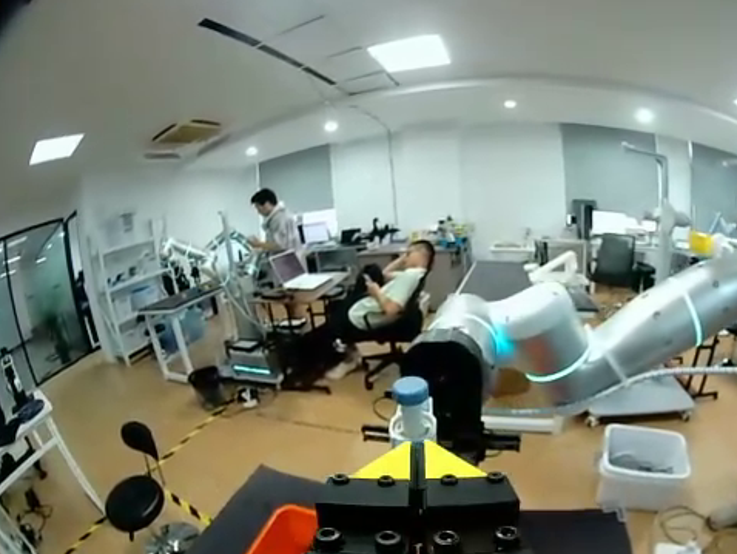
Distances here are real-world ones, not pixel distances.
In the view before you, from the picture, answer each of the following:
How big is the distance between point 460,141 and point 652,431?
4.56m

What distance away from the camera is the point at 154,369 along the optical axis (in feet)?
9.98

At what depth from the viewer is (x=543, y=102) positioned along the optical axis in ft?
10.60

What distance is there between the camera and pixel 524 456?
4.421 ft

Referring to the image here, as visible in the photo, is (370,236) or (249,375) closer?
(249,375)

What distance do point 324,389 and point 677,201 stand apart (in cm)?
572.8

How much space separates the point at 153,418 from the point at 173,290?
2691mm

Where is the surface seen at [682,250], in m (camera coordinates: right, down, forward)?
(3.987, -0.533, 2.779)

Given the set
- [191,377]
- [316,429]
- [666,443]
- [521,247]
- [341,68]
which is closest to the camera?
[666,443]

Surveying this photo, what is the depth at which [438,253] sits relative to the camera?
3.56 metres

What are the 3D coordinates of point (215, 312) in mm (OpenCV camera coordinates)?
(-2504, 497, 4888)

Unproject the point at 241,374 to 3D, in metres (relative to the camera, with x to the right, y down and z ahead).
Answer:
(-1.049, 0.746, 2.430)

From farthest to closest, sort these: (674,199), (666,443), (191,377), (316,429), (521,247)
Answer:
(674,199) > (521,247) > (191,377) > (316,429) > (666,443)

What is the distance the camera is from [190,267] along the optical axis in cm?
273.8

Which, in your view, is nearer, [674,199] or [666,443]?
[666,443]

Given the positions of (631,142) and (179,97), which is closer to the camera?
(179,97)

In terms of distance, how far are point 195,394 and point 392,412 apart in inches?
69.11

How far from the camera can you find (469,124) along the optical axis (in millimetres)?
4451

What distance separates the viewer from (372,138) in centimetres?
501.5

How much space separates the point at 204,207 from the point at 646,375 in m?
5.82

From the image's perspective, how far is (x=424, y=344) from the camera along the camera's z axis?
0.25 meters

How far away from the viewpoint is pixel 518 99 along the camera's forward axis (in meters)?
3.24

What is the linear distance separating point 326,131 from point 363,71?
191.9 centimetres
